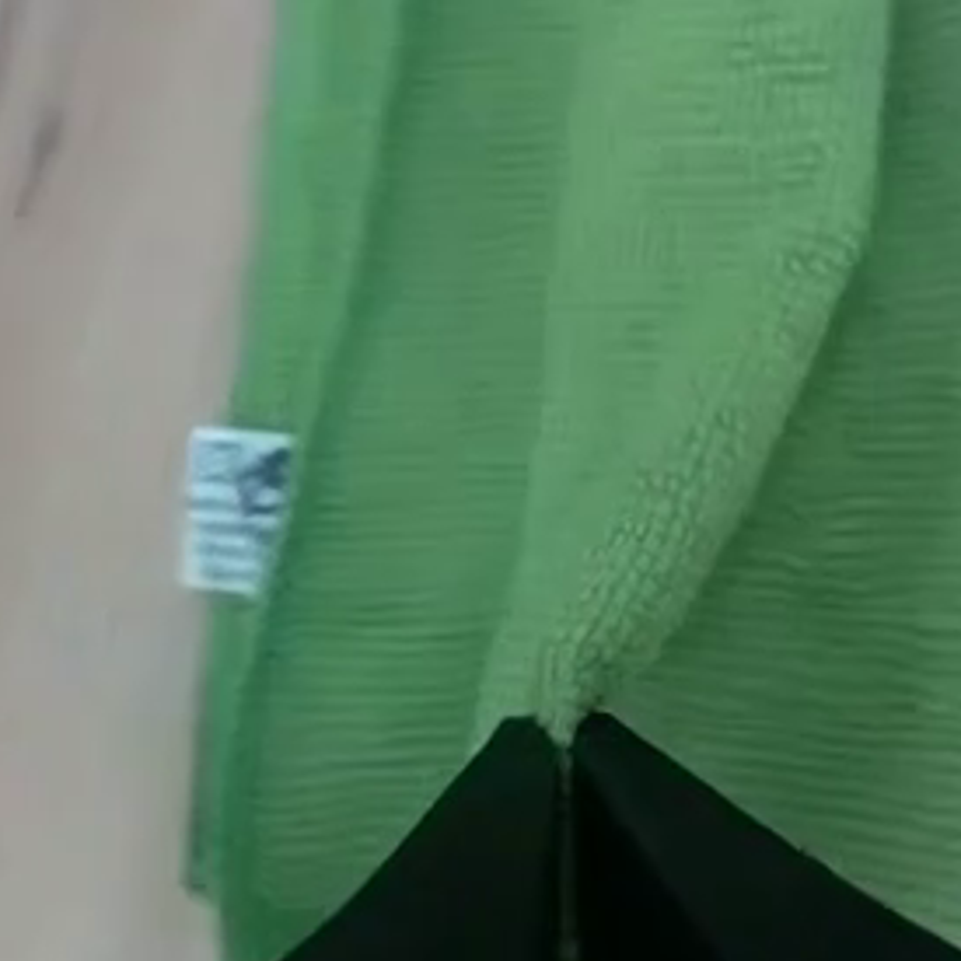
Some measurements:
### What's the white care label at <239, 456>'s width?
13 millimeters

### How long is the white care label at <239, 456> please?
20 millimeters

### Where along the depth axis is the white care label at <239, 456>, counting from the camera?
142 millimeters

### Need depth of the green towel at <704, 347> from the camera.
122 millimeters

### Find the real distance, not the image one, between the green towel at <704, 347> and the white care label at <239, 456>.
58 millimeters

